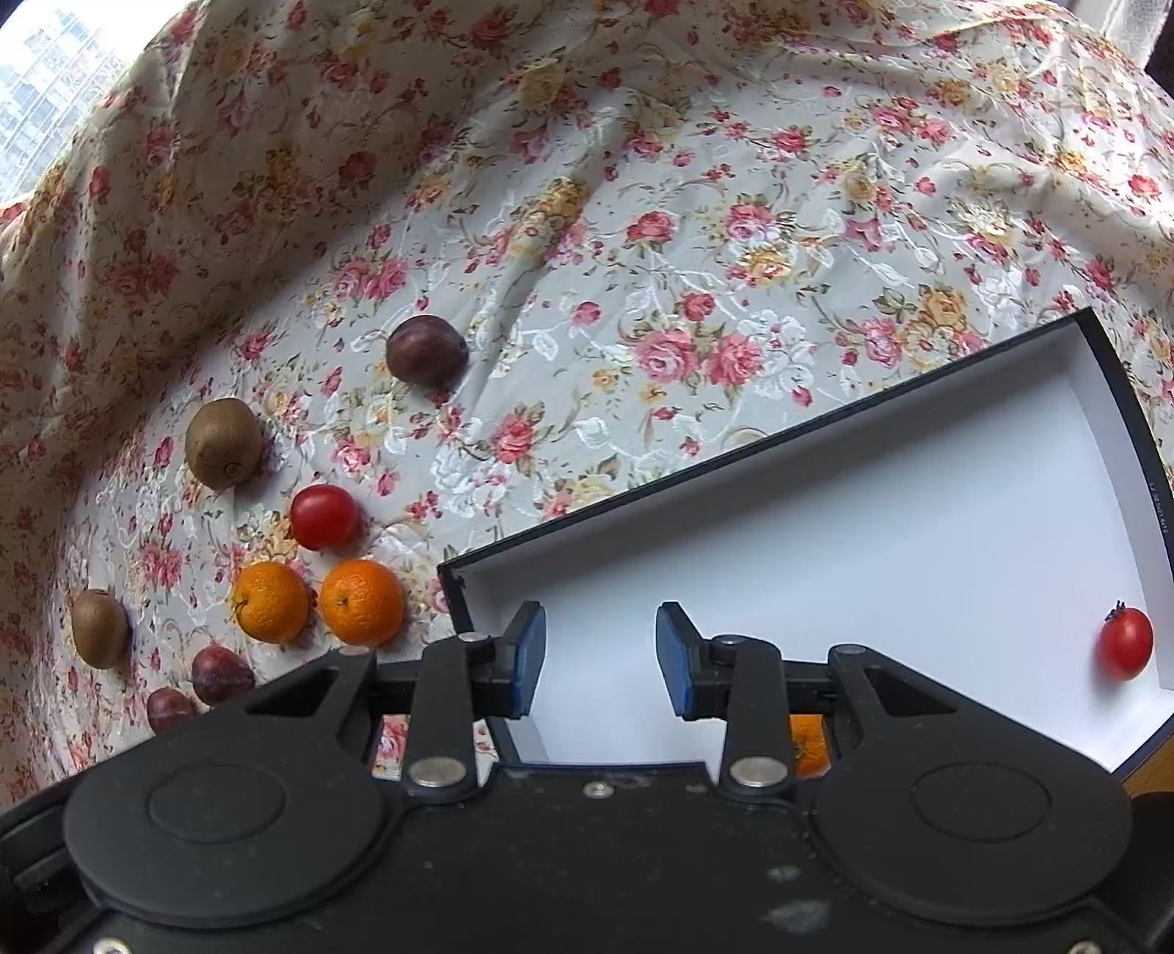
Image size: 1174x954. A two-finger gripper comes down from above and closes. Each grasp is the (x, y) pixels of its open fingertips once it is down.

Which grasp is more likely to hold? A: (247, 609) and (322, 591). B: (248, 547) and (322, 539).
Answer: A

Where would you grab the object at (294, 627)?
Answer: [[284, 663], [285, 544]]

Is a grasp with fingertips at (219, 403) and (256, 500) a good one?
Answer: Yes

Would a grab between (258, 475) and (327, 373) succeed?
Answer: No

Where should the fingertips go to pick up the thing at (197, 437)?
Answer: [[216, 509], [258, 390]]

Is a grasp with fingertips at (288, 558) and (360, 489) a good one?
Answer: No

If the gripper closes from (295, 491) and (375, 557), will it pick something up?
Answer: Yes

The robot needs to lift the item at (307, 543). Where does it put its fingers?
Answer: [[321, 575], [346, 470]]

